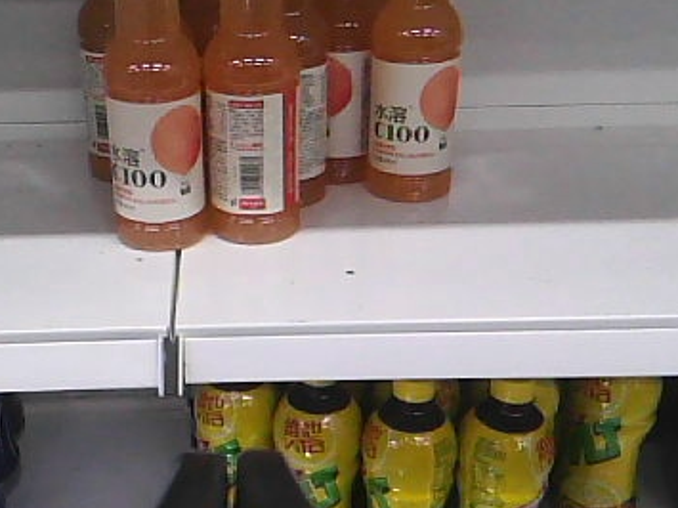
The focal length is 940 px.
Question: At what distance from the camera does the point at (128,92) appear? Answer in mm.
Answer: 584 mm.

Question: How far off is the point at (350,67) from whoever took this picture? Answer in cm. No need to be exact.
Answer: 70 cm.

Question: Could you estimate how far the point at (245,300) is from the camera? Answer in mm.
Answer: 573 mm.

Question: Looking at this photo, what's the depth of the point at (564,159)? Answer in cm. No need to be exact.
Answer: 80 cm.

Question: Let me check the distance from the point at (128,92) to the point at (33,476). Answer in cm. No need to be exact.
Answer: 44 cm.

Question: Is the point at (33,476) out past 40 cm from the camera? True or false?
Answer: True.

